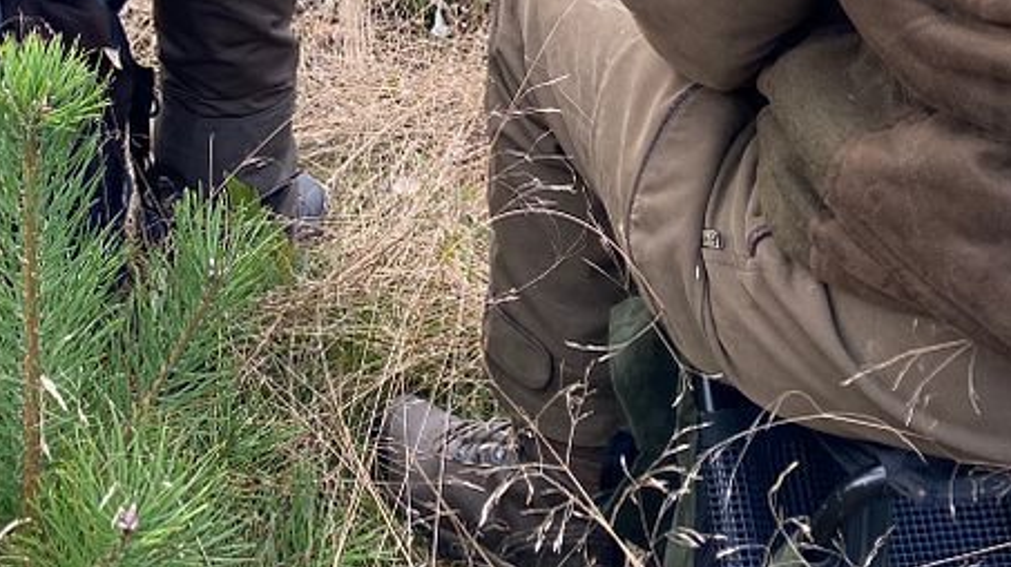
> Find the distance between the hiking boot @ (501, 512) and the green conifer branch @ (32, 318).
2.3 feet
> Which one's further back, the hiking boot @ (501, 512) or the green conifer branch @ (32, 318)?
The hiking boot
